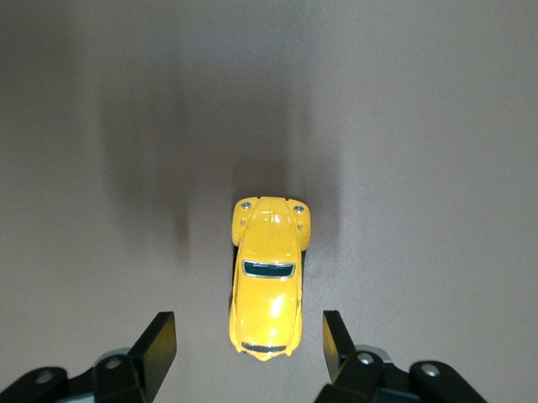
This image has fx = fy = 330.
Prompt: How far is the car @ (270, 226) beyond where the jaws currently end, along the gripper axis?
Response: 0.013 m

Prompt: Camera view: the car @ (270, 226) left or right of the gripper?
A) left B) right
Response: B)

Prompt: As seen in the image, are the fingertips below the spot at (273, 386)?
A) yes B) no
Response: B)

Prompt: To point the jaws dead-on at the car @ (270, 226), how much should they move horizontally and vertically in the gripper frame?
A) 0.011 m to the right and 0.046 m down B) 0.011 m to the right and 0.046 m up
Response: B)

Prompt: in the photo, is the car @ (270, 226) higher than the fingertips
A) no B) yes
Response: B)

